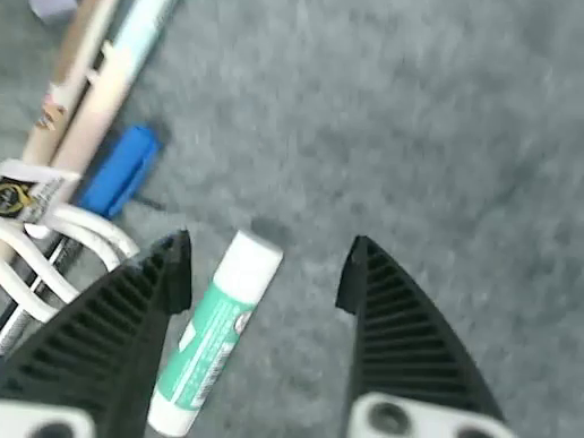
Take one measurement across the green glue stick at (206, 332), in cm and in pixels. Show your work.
True size ≈ 2.0 cm
Opposite edges: (188, 323), (233, 347)
Apparent size = sqrt((233 - 188)^2 + (347 - 323)^2) = 51 px
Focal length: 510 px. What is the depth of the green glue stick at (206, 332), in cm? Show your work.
Depth = focal length * true size / apparent size = 510 * 2.0 / 51 = 20.0 cm
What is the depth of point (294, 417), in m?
0.21
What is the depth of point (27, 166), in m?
0.20
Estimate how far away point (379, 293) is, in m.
0.11
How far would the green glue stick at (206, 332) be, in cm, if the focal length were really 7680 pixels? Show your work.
Depth = focal length * true size / apparent size = 7680 * 2.0 / 51 = 301.2 cm
